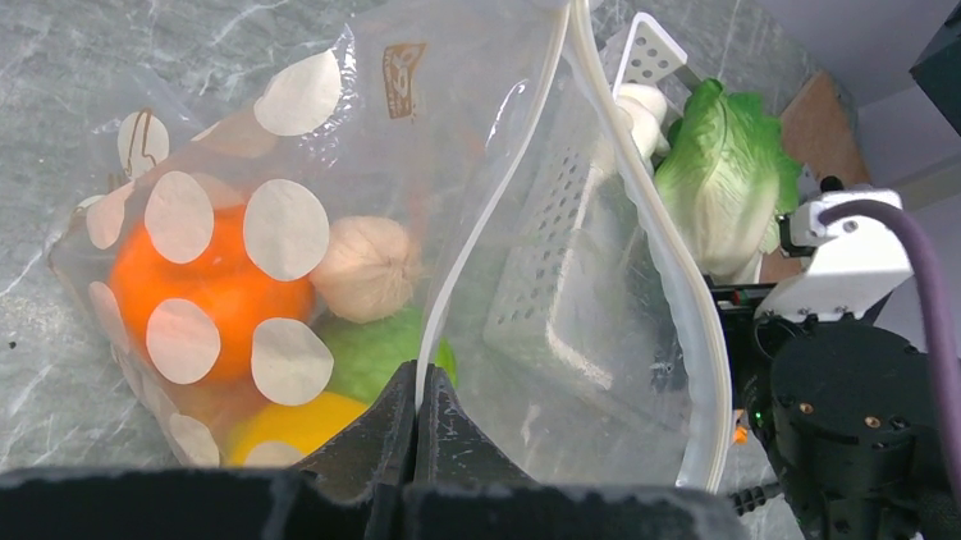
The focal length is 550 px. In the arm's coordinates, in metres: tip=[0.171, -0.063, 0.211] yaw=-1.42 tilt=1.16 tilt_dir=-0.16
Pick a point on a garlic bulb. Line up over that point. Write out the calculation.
Garlic bulb: pixel (365, 274)
Where the gripper would land: (239, 390)
Gap right in the image ≈ 0.013 m
Gap up in the image ≈ 0.043 m
Image right, in the arm's axes = (cos(yaw), sin(yaw)) = (cos(-1.42), sin(-1.42)) = (0.150, -0.989)
Image up, in the arm's axes = (-sin(yaw), cos(yaw)) = (0.989, 0.150)
Move = gap right × image right + gap up × image up = 0.013 × (0.150, -0.989) + 0.043 × (0.989, 0.150) = (0.044, -0.006) m
Goal = tip + move = (0.171, -0.063) + (0.044, -0.006) = (0.215, -0.069) m
Distance to move = √(0.044² + (-0.006)²) = 0.044 m
Lined up already (within 0.02 m)? 0.044 ≥ 0.02, so no
